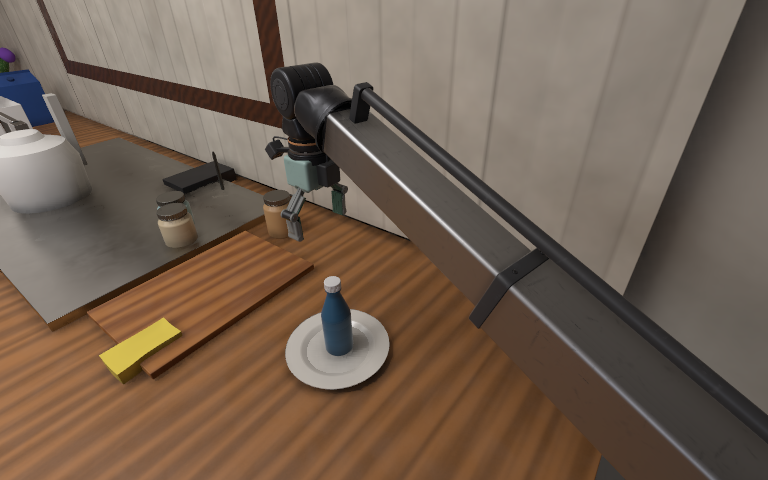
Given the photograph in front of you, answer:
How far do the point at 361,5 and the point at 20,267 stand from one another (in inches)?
44.48

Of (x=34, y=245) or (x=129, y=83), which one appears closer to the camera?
(x=34, y=245)

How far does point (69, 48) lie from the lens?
2.022 metres

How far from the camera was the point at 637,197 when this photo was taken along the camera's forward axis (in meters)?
0.749

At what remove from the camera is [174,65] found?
150.4cm

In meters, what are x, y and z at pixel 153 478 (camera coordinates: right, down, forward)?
(-0.369, 0.382, 0.631)

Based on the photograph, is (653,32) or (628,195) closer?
(653,32)

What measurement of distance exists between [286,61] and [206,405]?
92.2cm

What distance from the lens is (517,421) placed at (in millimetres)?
702

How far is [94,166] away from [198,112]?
1.757ft

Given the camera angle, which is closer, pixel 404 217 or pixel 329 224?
pixel 404 217

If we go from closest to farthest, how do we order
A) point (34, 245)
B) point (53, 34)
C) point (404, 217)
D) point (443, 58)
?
1. point (404, 217)
2. point (443, 58)
3. point (34, 245)
4. point (53, 34)

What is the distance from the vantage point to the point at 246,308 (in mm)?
930

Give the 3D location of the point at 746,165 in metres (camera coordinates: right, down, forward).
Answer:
(0.653, -0.134, 0.709)

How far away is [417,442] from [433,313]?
1.042 feet

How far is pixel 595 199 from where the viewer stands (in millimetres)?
796

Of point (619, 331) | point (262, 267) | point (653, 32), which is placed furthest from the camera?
point (262, 267)

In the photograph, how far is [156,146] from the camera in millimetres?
1936

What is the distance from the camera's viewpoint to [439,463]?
0.643 metres

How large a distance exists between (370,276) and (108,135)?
1.881 metres

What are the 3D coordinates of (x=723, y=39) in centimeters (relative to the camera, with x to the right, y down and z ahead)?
(50.3, -29.7, 58.4)

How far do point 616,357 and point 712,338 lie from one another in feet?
2.594

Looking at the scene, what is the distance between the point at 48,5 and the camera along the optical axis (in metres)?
1.940
